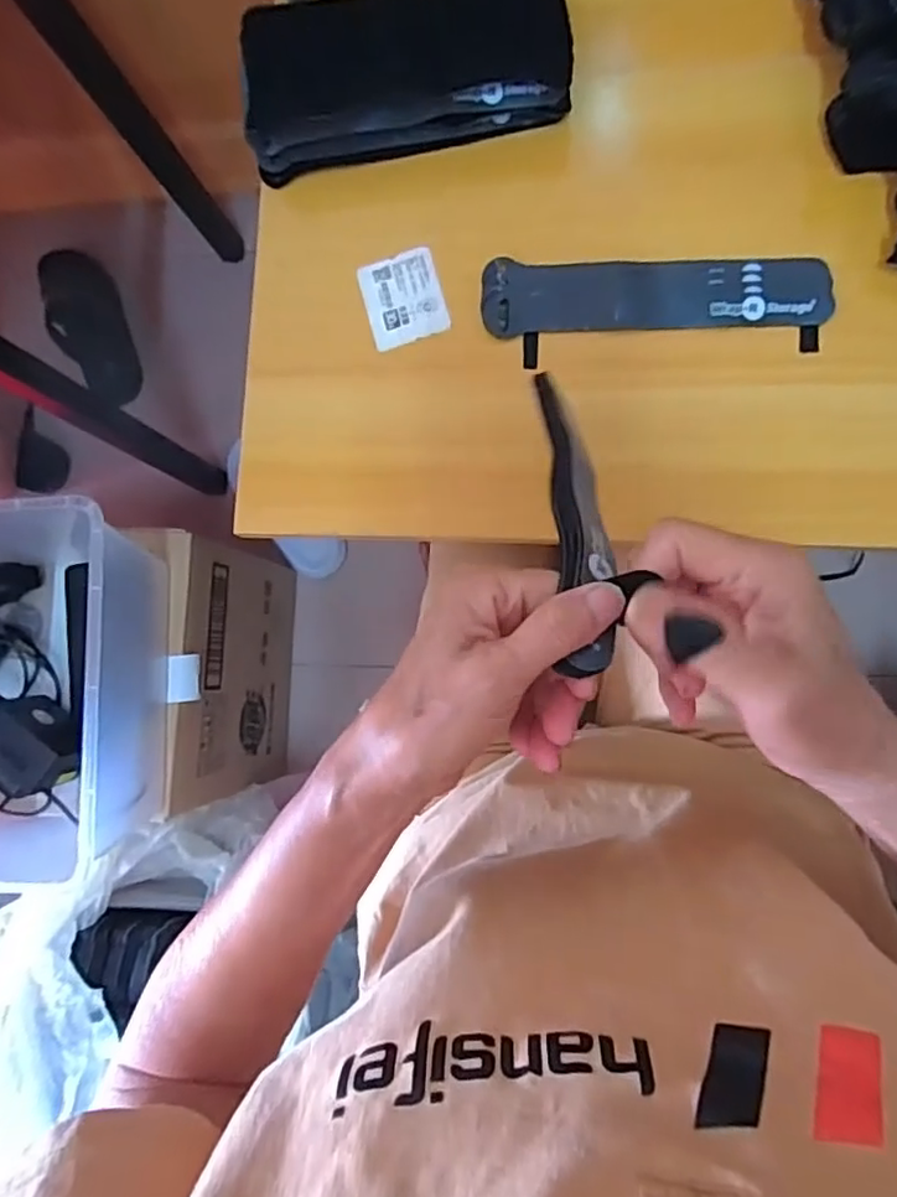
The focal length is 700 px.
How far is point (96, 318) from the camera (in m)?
0.993
